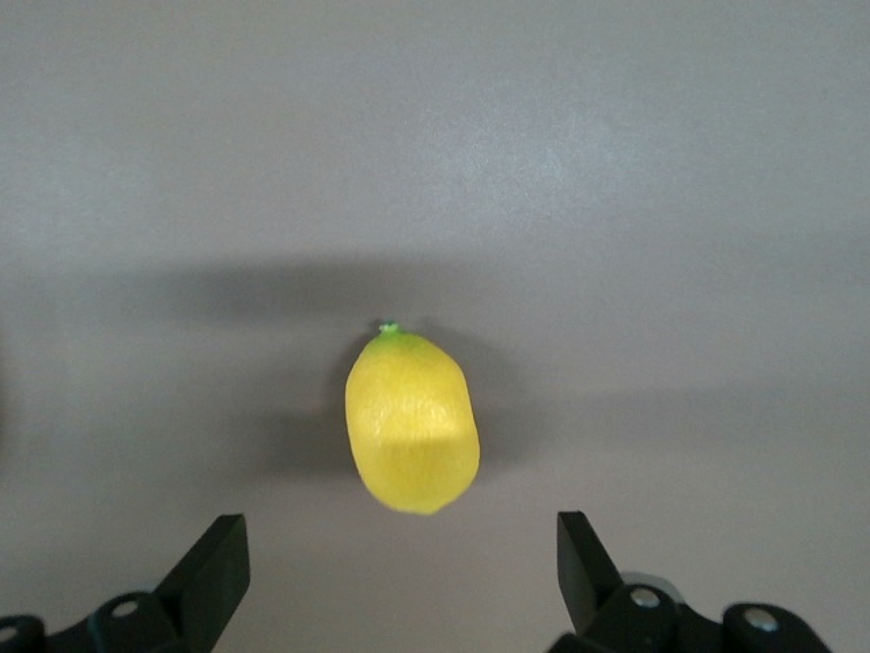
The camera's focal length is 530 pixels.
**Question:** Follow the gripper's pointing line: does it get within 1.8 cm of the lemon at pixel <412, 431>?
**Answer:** yep

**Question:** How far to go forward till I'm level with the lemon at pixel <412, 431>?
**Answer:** 66 mm

